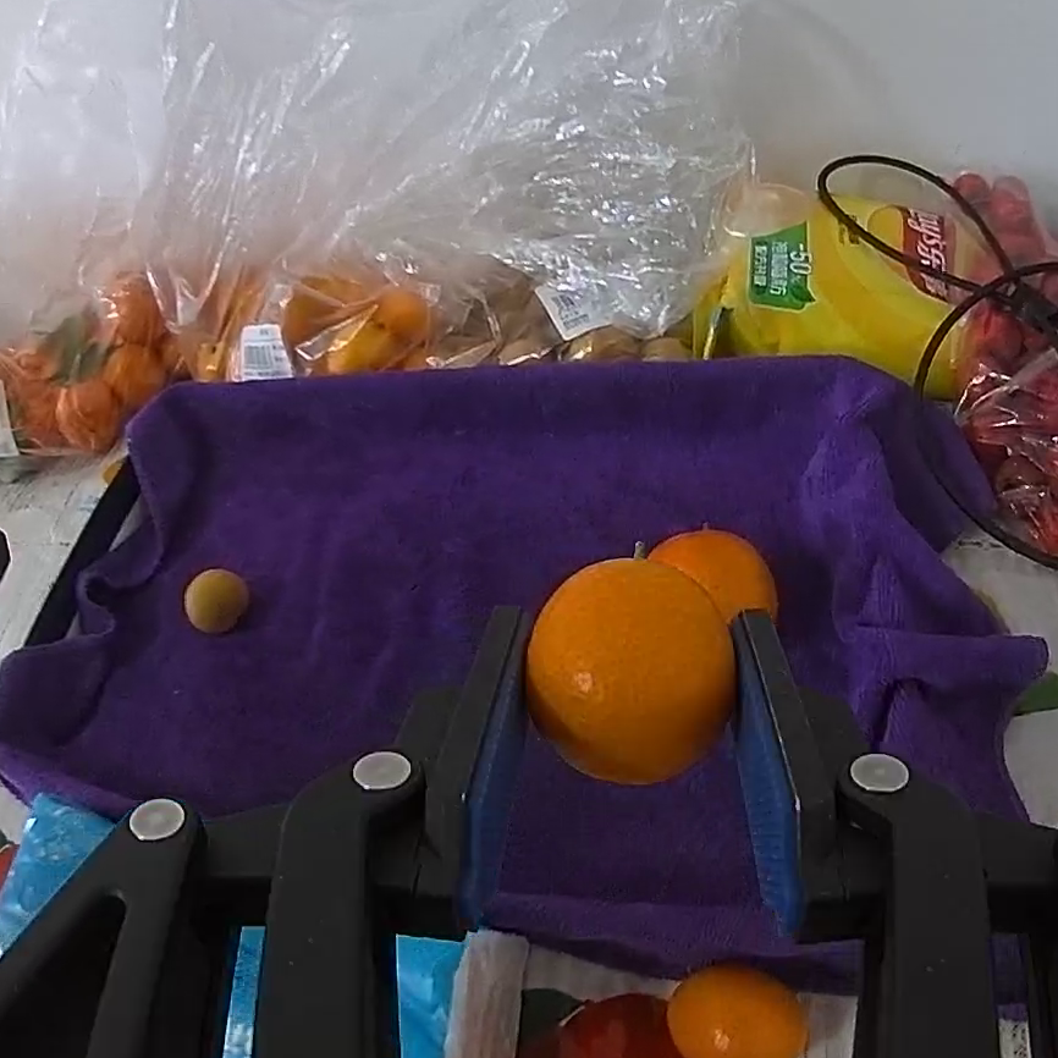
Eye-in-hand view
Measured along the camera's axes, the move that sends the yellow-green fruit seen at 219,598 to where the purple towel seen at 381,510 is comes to 0.054 m to the right, 0.031 m up and 0.049 m forward.
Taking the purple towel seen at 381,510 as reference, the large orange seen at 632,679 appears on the right side in the photo.
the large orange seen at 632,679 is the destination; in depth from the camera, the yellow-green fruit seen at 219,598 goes closer
